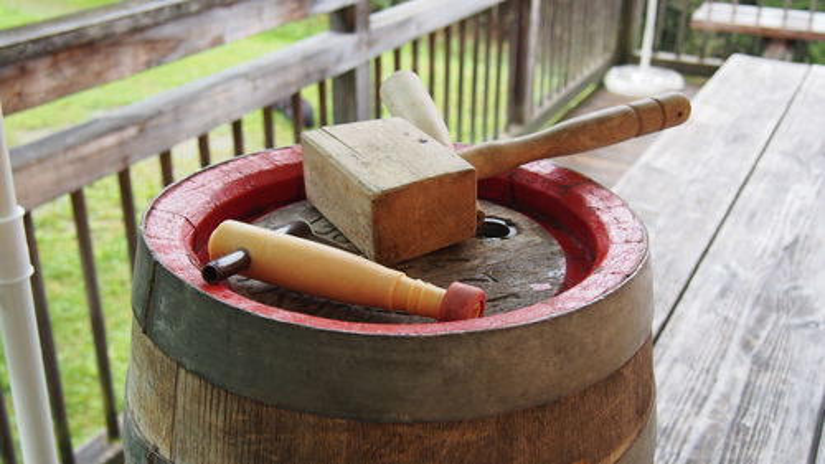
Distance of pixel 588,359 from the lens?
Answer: 0.89m.
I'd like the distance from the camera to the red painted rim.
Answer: 1.10m.
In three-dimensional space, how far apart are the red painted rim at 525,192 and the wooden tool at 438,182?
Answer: 0.16m.
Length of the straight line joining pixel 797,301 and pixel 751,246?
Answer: 0.14m.
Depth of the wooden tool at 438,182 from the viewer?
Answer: 0.96m.
